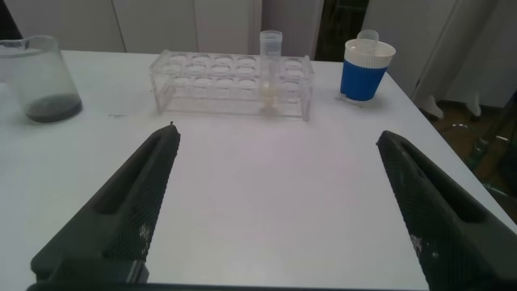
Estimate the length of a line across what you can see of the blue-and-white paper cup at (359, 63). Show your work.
Physical size ≈ 6.9 cm
Edge pixels: (344, 56), (383, 75)
Apparent size = √((383 - 344)² + (75 - 56)²) = 43 px
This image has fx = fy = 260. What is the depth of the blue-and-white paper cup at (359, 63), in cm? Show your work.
Depth = focal length × physical size / apparent size = 260 × 6.9 / 43 = 41.7 cm
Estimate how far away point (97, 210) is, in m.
0.076
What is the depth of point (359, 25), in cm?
253.2
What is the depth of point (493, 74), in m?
1.685
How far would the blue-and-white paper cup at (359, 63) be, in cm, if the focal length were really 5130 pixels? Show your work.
Depth = focal length × physical size / apparent size = 5130 × 6.9 / 43 = 823.2 cm
